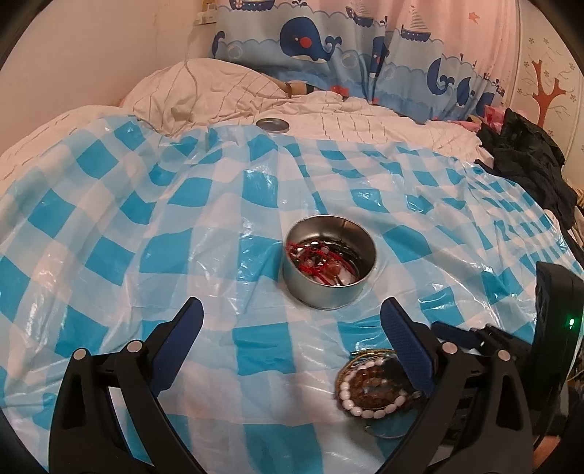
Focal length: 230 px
[INFO] front-most of pixel 312,237, pixel 250,384: Pixel 250,384
[INFO] estimated depth of pixel 305,166: 0.436 m
[INFO] pixel 372,423 to pixel 312,237 dist: 0.217 m
[INFO] pixel 428,323 depth: 0.214 m
[INFO] true distance pixel 268,156 to pixel 250,384: 0.318 m
[INFO] dist pixel 305,166 to pixel 210,118: 0.444 m
[INFO] camera-to-pixel 372,423 distance: 0.135 m
